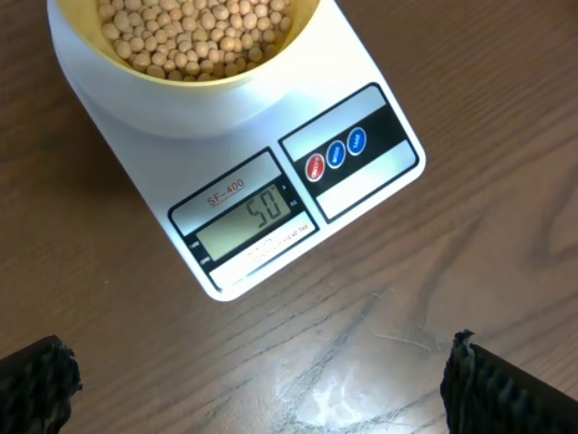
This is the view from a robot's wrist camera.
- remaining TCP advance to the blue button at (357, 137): 15.7 centimeters
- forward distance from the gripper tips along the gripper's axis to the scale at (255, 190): 13.8 centimeters
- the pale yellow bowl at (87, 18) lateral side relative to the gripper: left
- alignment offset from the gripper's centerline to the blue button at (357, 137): 5.4 centimeters to the right, 1.6 centimeters up
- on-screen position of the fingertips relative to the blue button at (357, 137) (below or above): below
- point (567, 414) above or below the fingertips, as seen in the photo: below
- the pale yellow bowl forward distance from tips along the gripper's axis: 12.5 centimeters
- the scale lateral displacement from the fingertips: 0.4 centimeters to the left
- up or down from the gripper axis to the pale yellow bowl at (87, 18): up
